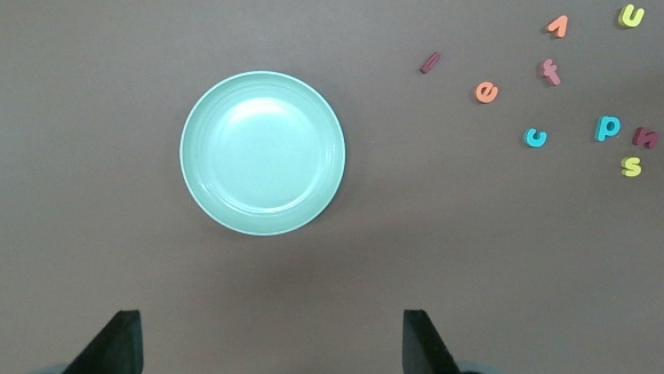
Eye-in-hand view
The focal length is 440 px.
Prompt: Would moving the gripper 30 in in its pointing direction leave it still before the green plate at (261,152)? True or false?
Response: false

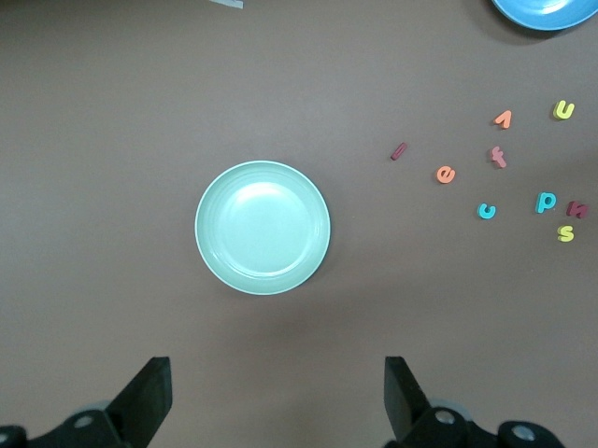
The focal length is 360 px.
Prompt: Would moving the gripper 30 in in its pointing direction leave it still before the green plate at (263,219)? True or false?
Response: false

